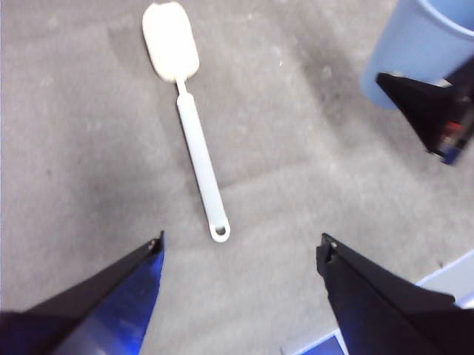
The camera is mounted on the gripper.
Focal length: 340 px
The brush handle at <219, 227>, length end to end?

17.4 cm

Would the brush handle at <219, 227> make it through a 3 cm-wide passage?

Yep

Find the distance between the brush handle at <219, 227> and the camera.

34.5 cm

